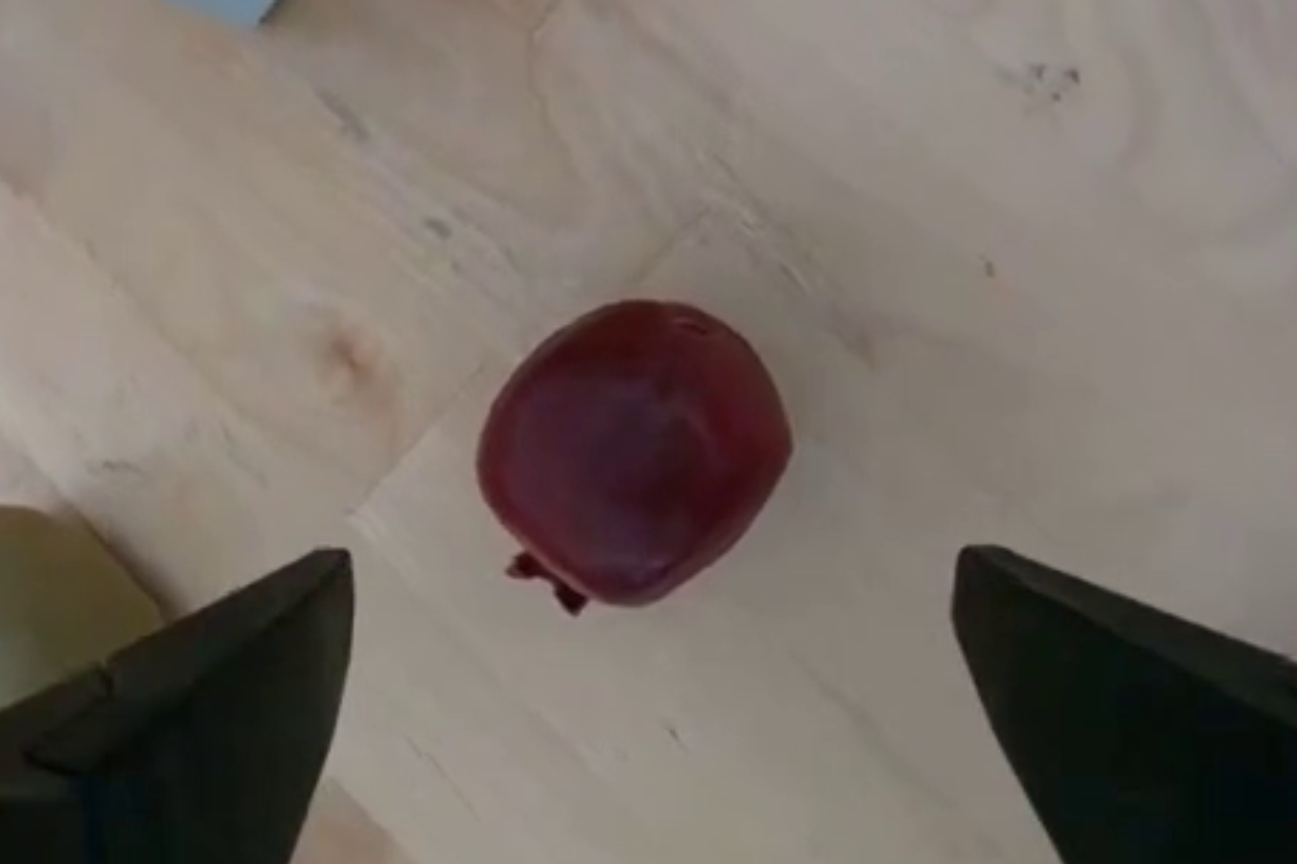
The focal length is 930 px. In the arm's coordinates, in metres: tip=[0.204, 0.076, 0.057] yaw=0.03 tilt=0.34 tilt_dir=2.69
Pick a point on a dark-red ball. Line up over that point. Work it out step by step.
Dark-red ball: at (637, 451)
Going straight down, the gripper lands at: (687, 527)
Gap right in the image ≈ -0.008 m
Gap up in the image ≈ 0.010 m
Image right, in the arm's axes = (cos(yaw), sin(yaw)) = (cos(0.03), sin(0.03)) = (1.000, 0.030)
Image up, in the arm's axes = (-sin(yaw), cos(yaw)) = (-0.030, 1.000)
Move = gap right × image right + gap up × image up = -0.008 × (1.000, 0.030) + 0.010 × (-0.030, 1.000) = (-0.008, 0.010) m
Goal = tip + move = (0.204, 0.076) + (-0.008, 0.010) = (0.196, 0.086) m
Distance to move = √((-0.008)² + 0.010²) = 0.013 m
Already lined up (within 0.02 m)? 0.013 < 0.02, so yes
